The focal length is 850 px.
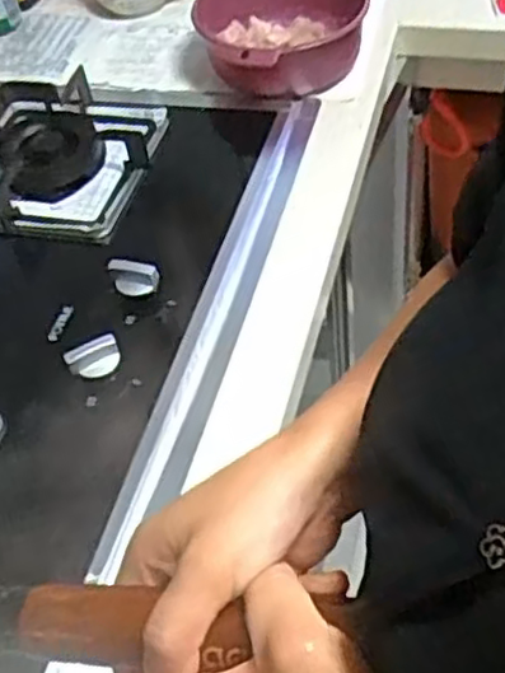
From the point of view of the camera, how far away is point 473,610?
1.043 feet

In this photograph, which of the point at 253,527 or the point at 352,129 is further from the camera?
the point at 352,129

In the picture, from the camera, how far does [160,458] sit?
2.269ft

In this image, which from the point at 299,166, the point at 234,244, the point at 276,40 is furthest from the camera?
the point at 276,40

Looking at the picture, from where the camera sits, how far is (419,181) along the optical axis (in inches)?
57.16

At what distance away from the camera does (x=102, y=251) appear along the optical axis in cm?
86.2

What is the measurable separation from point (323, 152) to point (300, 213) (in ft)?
0.251

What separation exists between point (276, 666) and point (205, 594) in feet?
0.124

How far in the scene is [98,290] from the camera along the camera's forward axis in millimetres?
809

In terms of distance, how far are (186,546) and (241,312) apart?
48.4cm

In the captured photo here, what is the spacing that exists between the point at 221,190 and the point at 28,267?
23.3 cm

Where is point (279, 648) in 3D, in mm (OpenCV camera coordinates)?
(9, 106, 293)

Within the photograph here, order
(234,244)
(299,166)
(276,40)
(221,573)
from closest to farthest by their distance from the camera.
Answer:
(221,573) < (234,244) < (299,166) < (276,40)

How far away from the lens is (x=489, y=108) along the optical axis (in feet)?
4.565

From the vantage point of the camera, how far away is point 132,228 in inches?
35.01

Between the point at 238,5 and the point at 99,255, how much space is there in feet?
1.353

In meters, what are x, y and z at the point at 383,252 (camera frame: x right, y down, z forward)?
(0.213, -0.137, 1.377)

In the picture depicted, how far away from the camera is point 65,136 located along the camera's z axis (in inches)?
36.48

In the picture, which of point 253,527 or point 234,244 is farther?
point 234,244

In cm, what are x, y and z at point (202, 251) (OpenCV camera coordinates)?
(-5.2, -9.0, 90.3)

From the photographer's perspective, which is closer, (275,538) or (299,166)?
(275,538)

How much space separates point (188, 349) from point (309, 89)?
0.405 m

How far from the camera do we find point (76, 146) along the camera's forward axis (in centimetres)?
91.4
